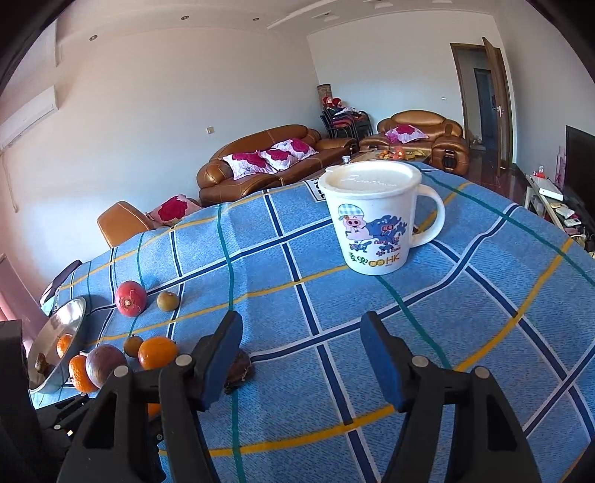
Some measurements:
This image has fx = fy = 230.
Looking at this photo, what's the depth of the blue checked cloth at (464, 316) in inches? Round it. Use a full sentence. The camera is separated from the blue checked cloth at (464, 316) by 6 inches.
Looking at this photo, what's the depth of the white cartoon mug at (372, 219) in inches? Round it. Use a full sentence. The camera is separated from the white cartoon mug at (372, 219) by 7 inches.
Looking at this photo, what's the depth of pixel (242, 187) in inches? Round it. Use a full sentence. The camera is separated from pixel (242, 187) by 77 inches.
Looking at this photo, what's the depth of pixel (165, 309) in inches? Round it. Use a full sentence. The camera is separated from pixel (165, 309) by 10 inches.
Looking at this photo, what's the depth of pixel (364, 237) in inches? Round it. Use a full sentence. The camera is separated from pixel (364, 237) by 8 inches.
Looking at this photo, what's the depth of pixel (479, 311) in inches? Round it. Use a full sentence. The camera is separated from pixel (479, 311) by 6 inches.
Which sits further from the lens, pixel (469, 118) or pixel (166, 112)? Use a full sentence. Of the two, pixel (166, 112) and pixel (469, 118), the farther is pixel (469, 118).
